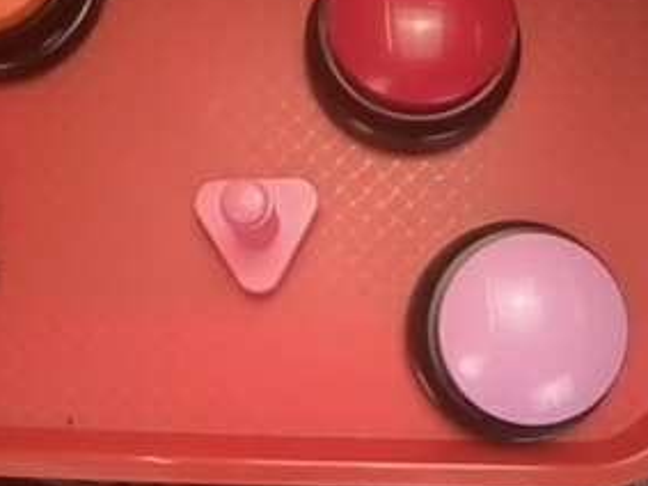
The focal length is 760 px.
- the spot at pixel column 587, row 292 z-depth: 28 centimetres.
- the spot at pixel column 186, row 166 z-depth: 32 centimetres.
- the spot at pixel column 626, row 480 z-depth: 29 centimetres.
